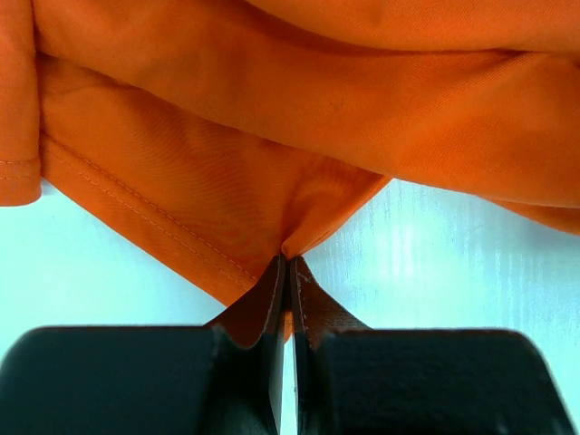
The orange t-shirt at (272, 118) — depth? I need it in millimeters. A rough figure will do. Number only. 115
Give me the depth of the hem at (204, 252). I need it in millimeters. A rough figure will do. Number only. 142
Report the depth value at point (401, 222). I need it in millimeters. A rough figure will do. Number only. 145
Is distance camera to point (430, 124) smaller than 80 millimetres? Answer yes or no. No
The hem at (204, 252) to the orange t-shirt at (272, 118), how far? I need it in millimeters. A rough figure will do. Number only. 60
